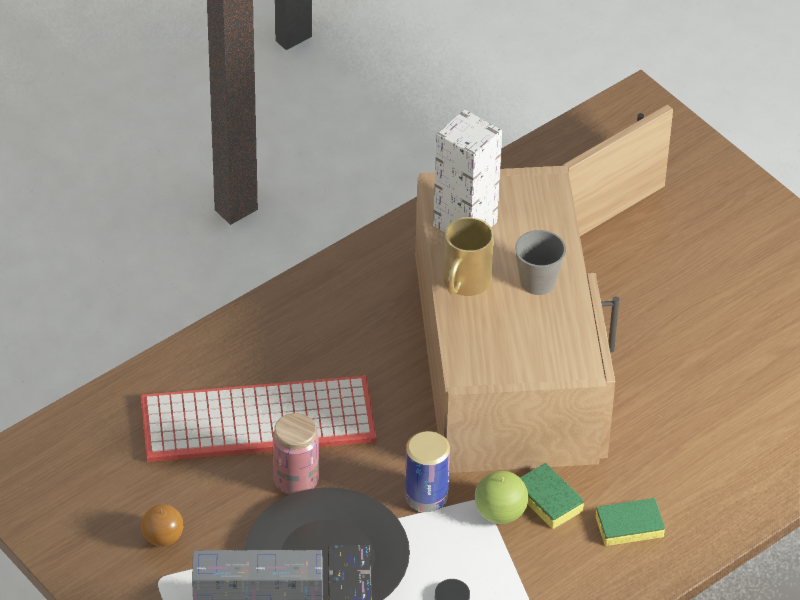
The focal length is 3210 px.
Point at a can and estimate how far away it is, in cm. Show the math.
Location: (427, 471)
Opposite edges: (406, 470), (448, 472)
Span in the image = √((448 - 406)² + (472 - 470)²) = 42 px
True span ≈ 6.4 cm
Depth = focal length · true span / span in the image = 3210 · 6.4 / 42 = 489.1 cm
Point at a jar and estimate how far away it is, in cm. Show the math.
Location: (295, 453)
Opposite edges: (295, 413), (295, 492)
Span in the image = 492 - 413 = 79 px
True span ≈ 12.8 cm
Depth = focal length · true span / span in the image = 3210 · 12.8 / 79 = 520.1 cm
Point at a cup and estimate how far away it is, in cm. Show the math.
Location: (539, 260)
Opposite edges: (540, 230), (540, 294)
Span in the image = 294 - 230 = 64 px
True span ≈ 9.9 cm
Depth = focal length · true span / span in the image = 3210 · 9.9 / 64 = 496.5 cm
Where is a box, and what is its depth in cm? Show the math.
Location: (467, 171)
Opposite edges: (465, 216), (470, 113)
Span in the image = √((470 - 465)² + (216 - 113)²) = 103 px
True span ≈ 16.4 cm
Depth = focal length · true span / span in the image = 3210 · 16.4 / 103 = 511.1 cm
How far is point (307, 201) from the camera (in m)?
6.299
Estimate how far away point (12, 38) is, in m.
6.602
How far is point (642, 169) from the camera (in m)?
5.310
